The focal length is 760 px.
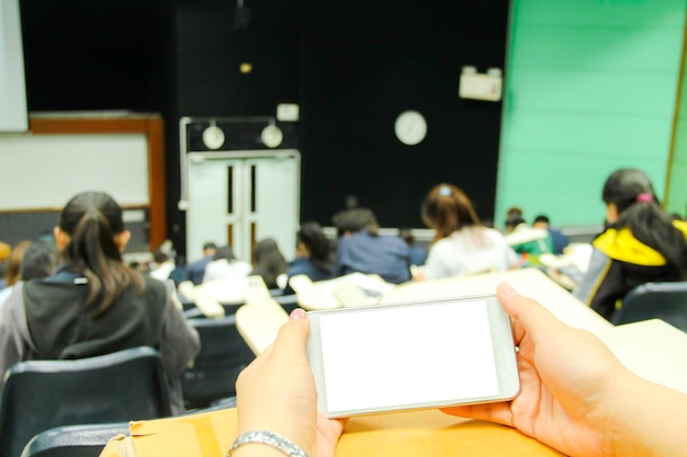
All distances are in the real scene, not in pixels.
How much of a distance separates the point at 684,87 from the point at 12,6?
640 centimetres

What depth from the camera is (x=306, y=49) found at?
8.11 metres

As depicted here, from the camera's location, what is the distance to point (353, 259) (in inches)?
175

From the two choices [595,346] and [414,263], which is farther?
[414,263]

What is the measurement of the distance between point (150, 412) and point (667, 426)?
1.66 m

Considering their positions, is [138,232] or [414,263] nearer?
[414,263]

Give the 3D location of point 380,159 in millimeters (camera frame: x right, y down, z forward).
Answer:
(398, -748, 8266)

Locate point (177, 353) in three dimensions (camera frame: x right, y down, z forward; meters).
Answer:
(-0.51, 0.39, 2.35)

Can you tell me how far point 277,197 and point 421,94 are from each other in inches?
75.3

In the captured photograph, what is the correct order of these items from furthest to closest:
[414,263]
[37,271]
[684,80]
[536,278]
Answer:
[684,80] → [414,263] → [37,271] → [536,278]

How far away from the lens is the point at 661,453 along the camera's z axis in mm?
647

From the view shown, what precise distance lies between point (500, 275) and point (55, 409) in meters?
1.39

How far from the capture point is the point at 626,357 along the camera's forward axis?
82 centimetres

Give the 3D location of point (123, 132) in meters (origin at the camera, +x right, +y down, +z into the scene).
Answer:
(-2.41, -1.06, 8.38)

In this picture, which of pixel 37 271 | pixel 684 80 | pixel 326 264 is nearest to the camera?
pixel 37 271

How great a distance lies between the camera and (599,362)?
2.36 feet

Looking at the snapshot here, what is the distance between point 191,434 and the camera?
71cm

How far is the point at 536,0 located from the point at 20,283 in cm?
682

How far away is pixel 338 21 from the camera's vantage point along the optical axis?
8.01m

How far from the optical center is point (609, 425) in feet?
2.28

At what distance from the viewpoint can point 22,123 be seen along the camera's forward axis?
7.50 meters

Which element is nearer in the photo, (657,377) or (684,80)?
(657,377)

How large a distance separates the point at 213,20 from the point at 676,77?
15.3 feet
